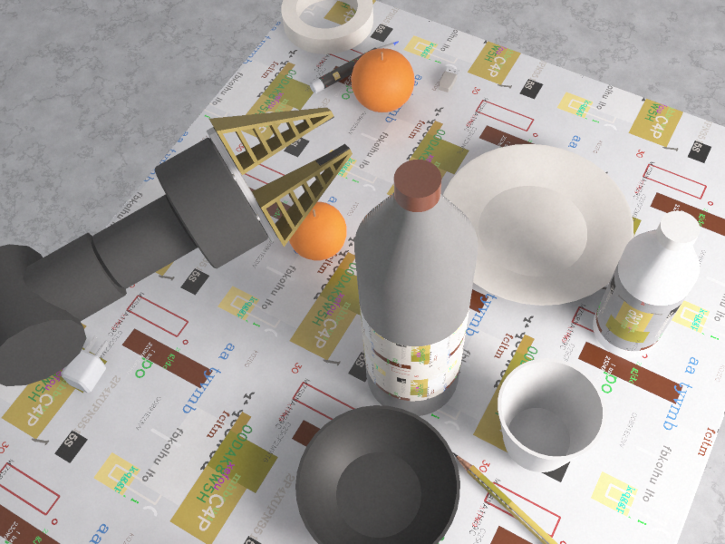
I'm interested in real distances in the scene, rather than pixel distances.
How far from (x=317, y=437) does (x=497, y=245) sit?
280 mm

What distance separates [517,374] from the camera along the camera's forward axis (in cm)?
69.8

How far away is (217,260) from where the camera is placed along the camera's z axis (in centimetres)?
56.4

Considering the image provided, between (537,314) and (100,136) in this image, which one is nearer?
(537,314)

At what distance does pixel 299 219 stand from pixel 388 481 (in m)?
0.271

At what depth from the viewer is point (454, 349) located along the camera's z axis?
664mm

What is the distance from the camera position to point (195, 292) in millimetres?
837

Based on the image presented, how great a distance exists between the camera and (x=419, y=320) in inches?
23.17

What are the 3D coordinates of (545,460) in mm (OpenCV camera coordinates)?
(148, 152, 661)

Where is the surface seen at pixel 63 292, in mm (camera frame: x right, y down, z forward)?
(-200, 14, 548)

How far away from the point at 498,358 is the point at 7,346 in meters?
0.444

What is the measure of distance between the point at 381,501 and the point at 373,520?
0.058 feet

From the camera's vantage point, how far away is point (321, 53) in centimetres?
99.5

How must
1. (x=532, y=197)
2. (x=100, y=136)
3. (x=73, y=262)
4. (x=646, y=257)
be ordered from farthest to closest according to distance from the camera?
(x=100, y=136) → (x=532, y=197) → (x=646, y=257) → (x=73, y=262)

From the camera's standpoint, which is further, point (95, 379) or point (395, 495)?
point (95, 379)

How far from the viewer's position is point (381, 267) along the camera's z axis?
21.93 inches

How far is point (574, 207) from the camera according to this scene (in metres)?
0.865
